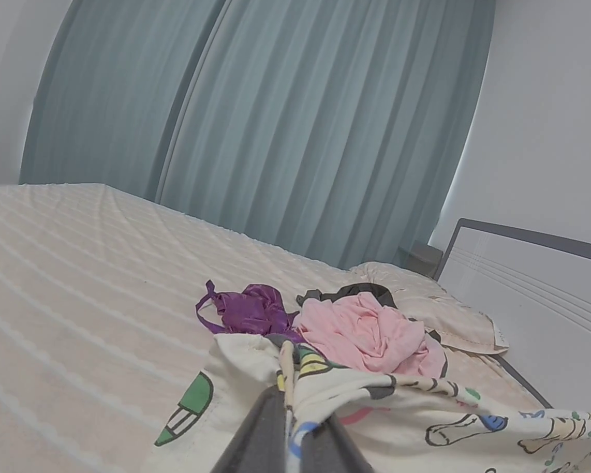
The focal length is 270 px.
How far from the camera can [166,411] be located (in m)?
0.261

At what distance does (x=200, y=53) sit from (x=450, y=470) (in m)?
2.019

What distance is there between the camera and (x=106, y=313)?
0.383 m

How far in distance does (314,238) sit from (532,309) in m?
1.175

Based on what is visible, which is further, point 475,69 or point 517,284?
point 475,69

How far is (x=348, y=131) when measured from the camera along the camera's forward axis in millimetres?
1507

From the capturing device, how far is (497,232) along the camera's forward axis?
955mm

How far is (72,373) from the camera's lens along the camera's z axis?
0.805ft

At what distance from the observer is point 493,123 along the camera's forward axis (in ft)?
4.002

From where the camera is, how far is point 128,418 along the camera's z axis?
0.229m

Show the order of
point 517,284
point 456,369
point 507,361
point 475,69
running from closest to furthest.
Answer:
point 456,369 < point 507,361 < point 517,284 < point 475,69

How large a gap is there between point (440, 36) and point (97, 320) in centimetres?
219.6

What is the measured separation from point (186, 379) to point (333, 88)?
64.36 inches

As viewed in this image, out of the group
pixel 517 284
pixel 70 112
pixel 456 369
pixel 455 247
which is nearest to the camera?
pixel 456 369

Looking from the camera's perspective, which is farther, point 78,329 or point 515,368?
point 515,368

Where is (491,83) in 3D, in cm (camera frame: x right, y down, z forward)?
(120.5, -95.7, 130.1)

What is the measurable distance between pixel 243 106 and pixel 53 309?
1503 millimetres

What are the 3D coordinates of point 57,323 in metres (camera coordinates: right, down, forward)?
(-0.359, 0.127, 0.307)

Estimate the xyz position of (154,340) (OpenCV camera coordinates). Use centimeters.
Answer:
(-22.4, 16.3, 37.6)

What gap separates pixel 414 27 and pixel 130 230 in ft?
6.477

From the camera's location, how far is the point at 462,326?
2.436 ft

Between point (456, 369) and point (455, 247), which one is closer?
point (456, 369)

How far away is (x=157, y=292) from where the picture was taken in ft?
1.698
